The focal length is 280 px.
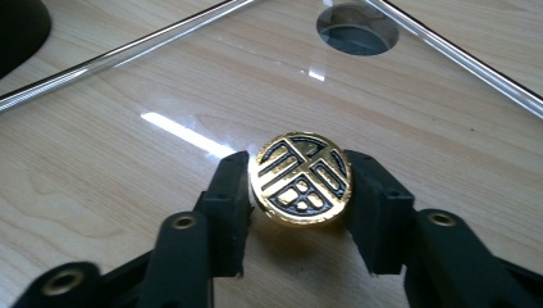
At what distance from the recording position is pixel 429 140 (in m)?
0.130

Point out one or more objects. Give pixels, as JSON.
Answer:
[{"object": "clear tray", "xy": [117, 58]}]

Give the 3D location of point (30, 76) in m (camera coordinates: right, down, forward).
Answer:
(-0.131, -0.042, 0.150)

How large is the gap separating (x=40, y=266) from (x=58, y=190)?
3.0 centimetres

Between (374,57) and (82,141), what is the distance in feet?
0.518

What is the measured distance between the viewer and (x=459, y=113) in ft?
0.454

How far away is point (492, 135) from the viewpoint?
132 mm

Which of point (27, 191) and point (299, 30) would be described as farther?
point (299, 30)

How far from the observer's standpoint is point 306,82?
0.148 meters

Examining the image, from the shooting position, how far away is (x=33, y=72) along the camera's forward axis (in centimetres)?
15.2

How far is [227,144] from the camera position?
0.129 m

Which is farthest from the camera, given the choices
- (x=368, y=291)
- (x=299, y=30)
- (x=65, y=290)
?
(x=299, y=30)

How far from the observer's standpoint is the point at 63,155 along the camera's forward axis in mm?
125

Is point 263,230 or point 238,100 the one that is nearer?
point 263,230

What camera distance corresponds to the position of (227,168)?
3.42 inches

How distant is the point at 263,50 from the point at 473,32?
0.428ft

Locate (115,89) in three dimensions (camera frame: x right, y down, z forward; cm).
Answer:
(-8.1, -3.4, 14.5)

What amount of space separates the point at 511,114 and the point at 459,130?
0.102ft
